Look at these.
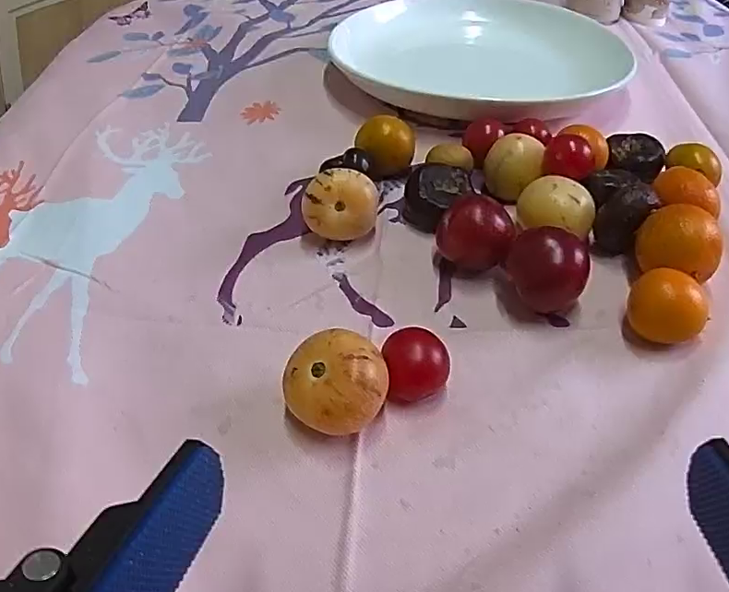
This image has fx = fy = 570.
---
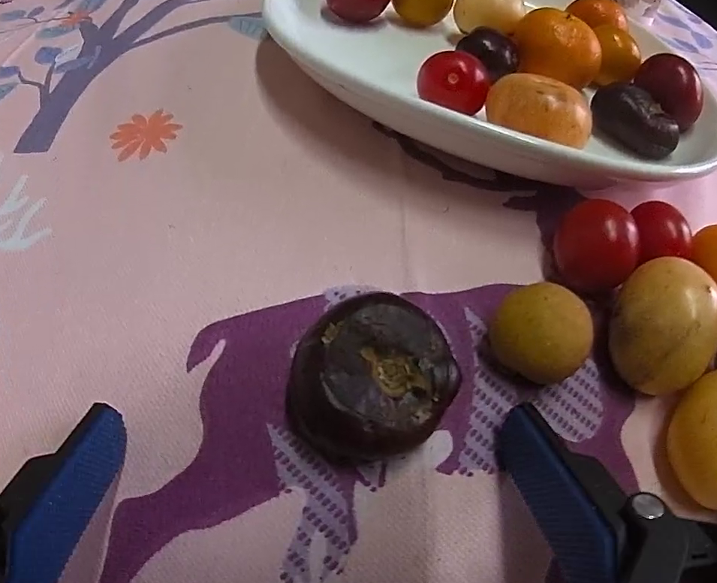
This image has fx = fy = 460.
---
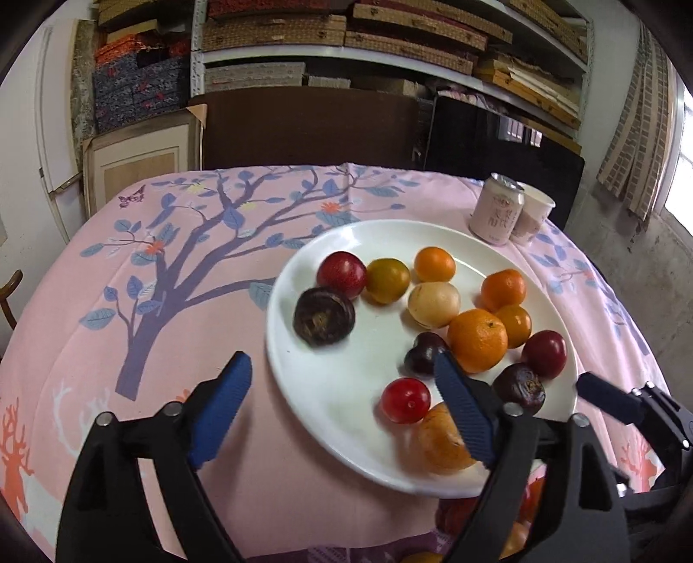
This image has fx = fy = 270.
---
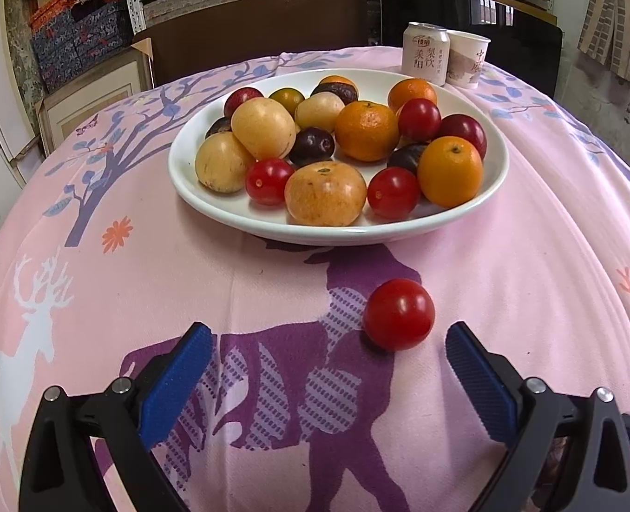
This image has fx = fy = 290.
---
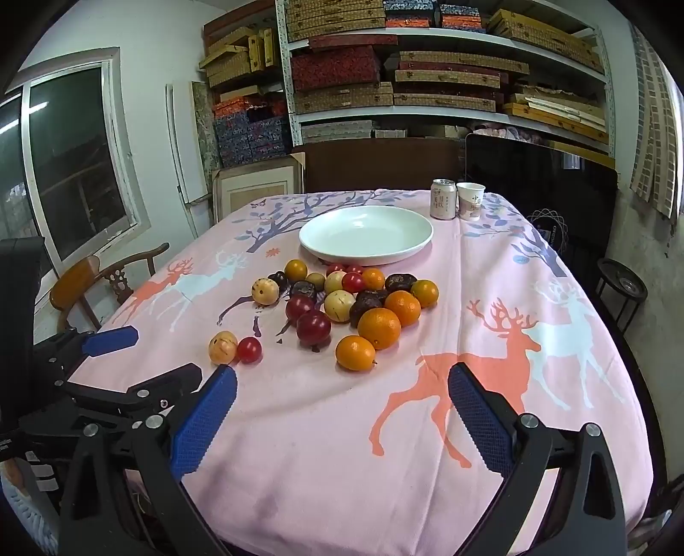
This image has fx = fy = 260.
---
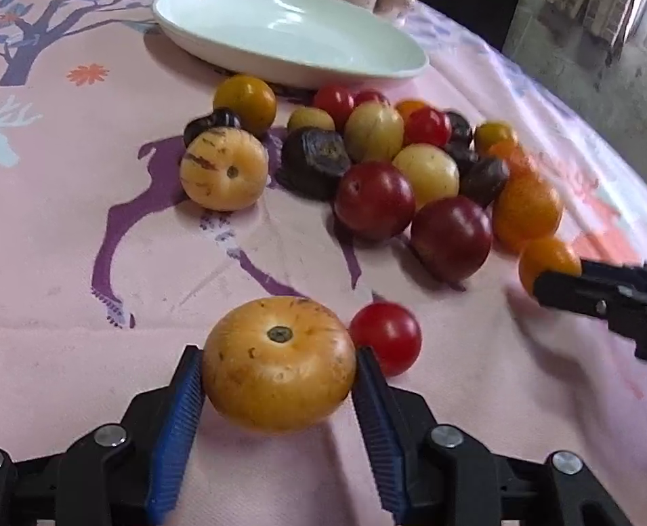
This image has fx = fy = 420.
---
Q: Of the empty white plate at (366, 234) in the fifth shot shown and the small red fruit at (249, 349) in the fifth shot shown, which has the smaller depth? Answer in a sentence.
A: The nearer to the camera, of the empty white plate at (366, 234) in the fifth shot shown and the small red fruit at (249, 349) in the fifth shot shown, is the small red fruit.
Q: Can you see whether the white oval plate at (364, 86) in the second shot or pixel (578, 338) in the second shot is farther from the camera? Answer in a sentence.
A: Given the white oval plate at (364, 86) in the second shot and pixel (578, 338) in the second shot, the farther one from the lens is the white oval plate at (364, 86) in the second shot.
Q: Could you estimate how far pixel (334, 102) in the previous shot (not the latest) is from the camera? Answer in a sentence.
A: The camera is separated from pixel (334, 102) in the previous shot (not the latest) by 111.3 centimetres.
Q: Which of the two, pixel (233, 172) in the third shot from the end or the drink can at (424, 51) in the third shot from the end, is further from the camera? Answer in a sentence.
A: Of pixel (233, 172) in the third shot from the end and the drink can at (424, 51) in the third shot from the end, the camera is farther from the drink can at (424, 51) in the third shot from the end.
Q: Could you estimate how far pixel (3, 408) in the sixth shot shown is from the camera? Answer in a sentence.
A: The range from the camera to pixel (3, 408) in the sixth shot shown is 10.4 centimetres.
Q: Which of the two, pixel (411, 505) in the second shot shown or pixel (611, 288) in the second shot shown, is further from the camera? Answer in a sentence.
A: Of pixel (411, 505) in the second shot shown and pixel (611, 288) in the second shot shown, the one sitting further away is pixel (611, 288) in the second shot shown.
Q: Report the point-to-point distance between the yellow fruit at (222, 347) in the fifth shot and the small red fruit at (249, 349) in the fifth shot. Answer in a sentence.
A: Measured point to point, the yellow fruit at (222, 347) in the fifth shot and the small red fruit at (249, 349) in the fifth shot are 3.1 centimetres apart.
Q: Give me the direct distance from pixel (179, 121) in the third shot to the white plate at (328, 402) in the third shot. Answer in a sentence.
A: Taking depth into account, pixel (179, 121) in the third shot and the white plate at (328, 402) in the third shot are 108.4 centimetres apart.
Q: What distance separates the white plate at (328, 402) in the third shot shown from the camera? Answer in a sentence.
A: The white plate at (328, 402) in the third shot shown sits 14.7 centimetres from the camera.
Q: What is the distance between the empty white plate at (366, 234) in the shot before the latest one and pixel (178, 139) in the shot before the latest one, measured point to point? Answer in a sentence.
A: The segment joining the empty white plate at (366, 234) in the shot before the latest one and pixel (178, 139) in the shot before the latest one has a length of 144.7 centimetres.
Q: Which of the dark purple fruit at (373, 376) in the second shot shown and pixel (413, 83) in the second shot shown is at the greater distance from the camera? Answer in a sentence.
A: Depth comparison of the dark purple fruit at (373, 376) in the second shot shown and pixel (413, 83) in the second shot shown: the farther is pixel (413, 83) in the second shot shown.
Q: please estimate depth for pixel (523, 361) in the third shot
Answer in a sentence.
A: The distance between the lens and pixel (523, 361) in the third shot is 16.7 centimetres.
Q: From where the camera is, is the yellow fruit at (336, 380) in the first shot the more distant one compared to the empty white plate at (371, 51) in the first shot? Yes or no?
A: no
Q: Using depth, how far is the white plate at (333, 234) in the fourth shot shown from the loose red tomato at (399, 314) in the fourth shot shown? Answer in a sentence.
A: Between the white plate at (333, 234) in the fourth shot shown and the loose red tomato at (399, 314) in the fourth shot shown, the distance is 4.2 centimetres.
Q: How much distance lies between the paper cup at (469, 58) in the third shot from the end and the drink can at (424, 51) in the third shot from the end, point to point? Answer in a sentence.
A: The real-world distance between the paper cup at (469, 58) in the third shot from the end and the drink can at (424, 51) in the third shot from the end is approximately 7.4 centimetres.
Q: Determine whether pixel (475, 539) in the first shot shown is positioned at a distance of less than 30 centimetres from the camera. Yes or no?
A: yes
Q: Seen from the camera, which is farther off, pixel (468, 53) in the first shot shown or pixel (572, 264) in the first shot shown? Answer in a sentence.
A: Between pixel (468, 53) in the first shot shown and pixel (572, 264) in the first shot shown, the one lying at greater depth is pixel (468, 53) in the first shot shown.
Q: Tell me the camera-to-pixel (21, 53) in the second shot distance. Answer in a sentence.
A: The distance between the lens and pixel (21, 53) in the second shot is 22.7 centimetres.
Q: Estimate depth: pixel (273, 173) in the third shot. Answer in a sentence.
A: Pixel (273, 173) in the third shot lies at roughly 40.8 centimetres from the camera.
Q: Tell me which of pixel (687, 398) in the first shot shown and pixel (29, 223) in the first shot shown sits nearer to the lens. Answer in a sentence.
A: Between pixel (687, 398) in the first shot shown and pixel (29, 223) in the first shot shown, the one more in the foreground is pixel (687, 398) in the first shot shown.
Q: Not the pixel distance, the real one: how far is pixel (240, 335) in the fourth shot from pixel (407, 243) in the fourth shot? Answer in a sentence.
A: The segment joining pixel (240, 335) in the fourth shot and pixel (407, 243) in the fourth shot has a length of 10.3 centimetres.
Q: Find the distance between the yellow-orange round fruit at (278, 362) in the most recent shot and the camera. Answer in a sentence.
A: The z-distance from the camera to the yellow-orange round fruit at (278, 362) in the most recent shot is 10.4 centimetres.
